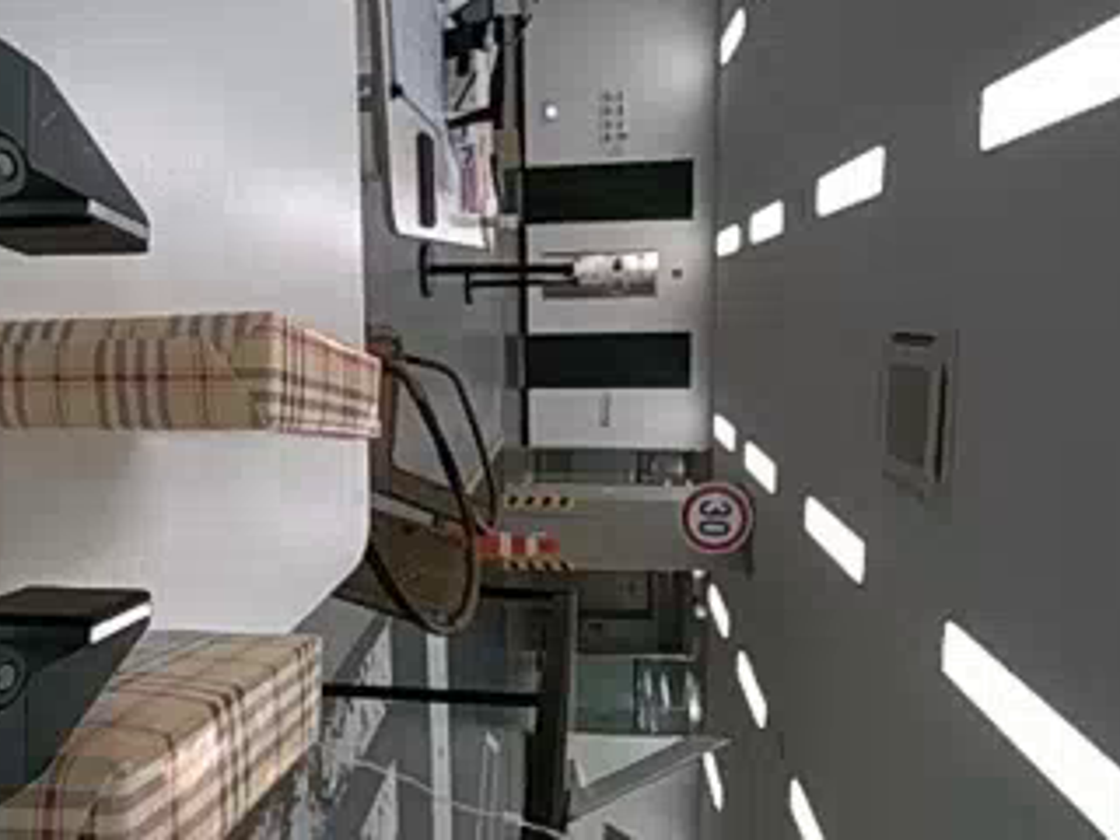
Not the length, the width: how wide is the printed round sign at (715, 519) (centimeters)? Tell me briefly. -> About 41 centimetres across.
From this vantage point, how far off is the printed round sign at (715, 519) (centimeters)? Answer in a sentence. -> It's about 480 centimetres away.
